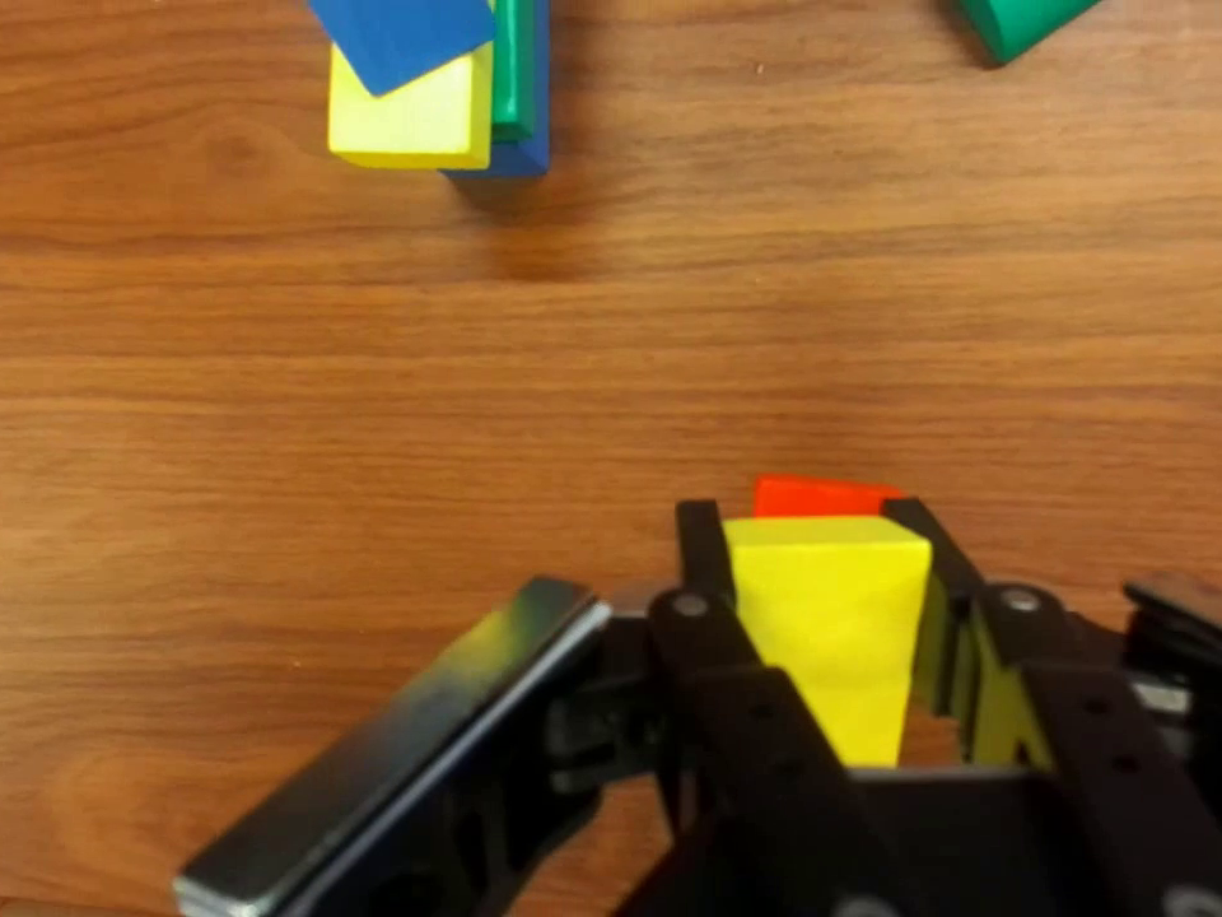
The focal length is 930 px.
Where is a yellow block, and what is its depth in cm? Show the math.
Location: (414, 129)
Edge pixels: (330, 106), (490, 106)
Size in the image = 490 - 330 = 160 px
Physical size ≈ 3.3 cm
Distance from the camera = focal length · physical size / size in the image = 930 · 3.3 / 160 = 19.2 cm
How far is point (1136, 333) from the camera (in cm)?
23.7
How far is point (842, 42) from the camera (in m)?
0.240
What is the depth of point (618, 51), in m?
0.249
